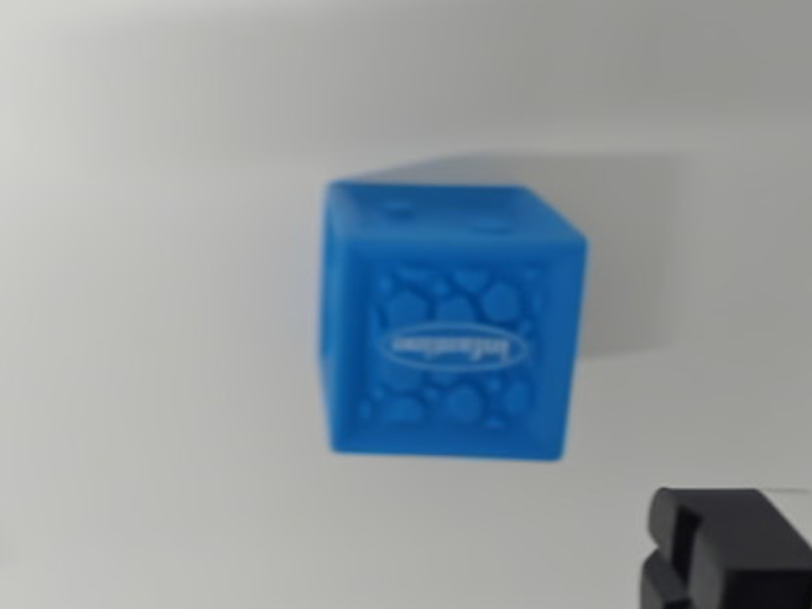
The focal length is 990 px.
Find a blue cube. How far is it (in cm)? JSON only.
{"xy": [451, 284], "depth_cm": 21.5}
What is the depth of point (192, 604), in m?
0.29
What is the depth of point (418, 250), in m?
0.21
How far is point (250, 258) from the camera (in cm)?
26.4
